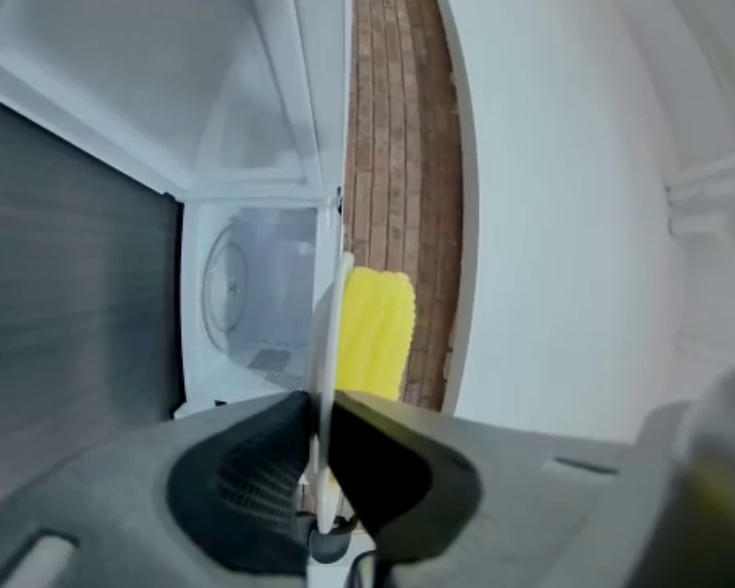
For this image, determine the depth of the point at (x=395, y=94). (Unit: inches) 29.3
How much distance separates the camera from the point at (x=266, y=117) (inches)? 5.5
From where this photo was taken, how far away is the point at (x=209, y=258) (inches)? 12.7
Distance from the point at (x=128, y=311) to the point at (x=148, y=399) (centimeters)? 13.3
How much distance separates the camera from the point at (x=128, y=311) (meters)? 0.210
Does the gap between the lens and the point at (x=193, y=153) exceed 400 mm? No
